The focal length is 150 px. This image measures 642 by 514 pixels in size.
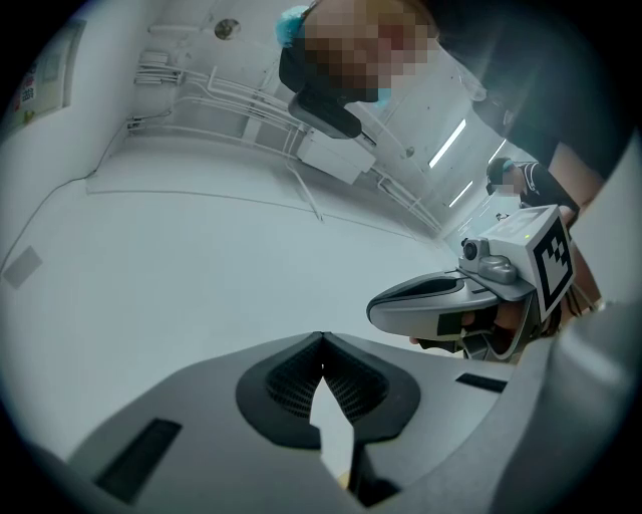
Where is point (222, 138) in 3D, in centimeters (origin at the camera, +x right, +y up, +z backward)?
(-100.2, 121.5, -113.2)

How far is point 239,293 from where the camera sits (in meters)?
0.53

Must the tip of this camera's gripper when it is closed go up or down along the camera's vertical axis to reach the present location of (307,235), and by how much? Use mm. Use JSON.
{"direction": "up", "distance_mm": 202}

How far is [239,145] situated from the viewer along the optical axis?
128.0 cm

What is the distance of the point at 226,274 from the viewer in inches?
21.38

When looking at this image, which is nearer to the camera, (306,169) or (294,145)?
(294,145)

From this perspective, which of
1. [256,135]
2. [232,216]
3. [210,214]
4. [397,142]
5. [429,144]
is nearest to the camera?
[210,214]

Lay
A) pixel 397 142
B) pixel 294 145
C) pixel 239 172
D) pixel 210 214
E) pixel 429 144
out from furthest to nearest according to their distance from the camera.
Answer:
pixel 429 144 → pixel 397 142 → pixel 294 145 → pixel 239 172 → pixel 210 214

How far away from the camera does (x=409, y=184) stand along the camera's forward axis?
351.1cm

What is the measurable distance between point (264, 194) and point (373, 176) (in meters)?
2.51

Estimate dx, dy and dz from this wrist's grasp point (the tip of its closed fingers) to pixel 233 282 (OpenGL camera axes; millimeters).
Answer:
(-351, -44, -429)

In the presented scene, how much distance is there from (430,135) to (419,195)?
6.589 ft

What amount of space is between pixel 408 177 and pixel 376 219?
2.30 meters

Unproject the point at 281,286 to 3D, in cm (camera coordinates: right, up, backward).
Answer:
(-17.4, -12.6, -64.3)

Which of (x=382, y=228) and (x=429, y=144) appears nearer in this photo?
(x=382, y=228)

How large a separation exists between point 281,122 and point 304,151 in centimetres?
42.1

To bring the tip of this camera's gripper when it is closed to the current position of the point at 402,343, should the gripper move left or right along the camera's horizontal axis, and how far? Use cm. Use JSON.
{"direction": "right", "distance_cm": 47.9}

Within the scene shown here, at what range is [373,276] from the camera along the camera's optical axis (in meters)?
1.09

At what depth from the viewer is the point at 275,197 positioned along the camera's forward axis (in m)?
1.12

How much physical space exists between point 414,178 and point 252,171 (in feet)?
13.13

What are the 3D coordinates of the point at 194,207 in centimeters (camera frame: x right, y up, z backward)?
(-67.7, 26.9, -64.6)

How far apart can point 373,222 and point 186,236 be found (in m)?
2.03

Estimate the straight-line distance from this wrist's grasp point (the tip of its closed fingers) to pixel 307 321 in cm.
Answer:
53.3

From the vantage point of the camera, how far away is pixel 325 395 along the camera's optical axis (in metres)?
0.42

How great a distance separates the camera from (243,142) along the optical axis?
1.26m

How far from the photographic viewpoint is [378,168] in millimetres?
2071

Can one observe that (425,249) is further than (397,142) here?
Yes
